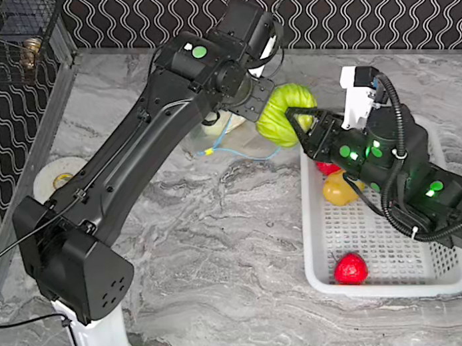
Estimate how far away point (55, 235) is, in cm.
51.1
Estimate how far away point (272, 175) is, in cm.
101.3
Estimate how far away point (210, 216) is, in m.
0.96
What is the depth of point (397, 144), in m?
0.55
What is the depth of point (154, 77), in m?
0.53
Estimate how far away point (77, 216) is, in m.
0.45
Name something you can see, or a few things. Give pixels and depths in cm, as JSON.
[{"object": "red toy fruit front", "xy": [350, 269], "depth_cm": 82.9}]
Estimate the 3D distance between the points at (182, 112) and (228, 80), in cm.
7.0
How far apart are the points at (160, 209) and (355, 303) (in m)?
0.40
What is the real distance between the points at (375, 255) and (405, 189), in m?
0.36
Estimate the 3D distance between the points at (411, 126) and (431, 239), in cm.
13.2
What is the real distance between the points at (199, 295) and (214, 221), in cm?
14.0
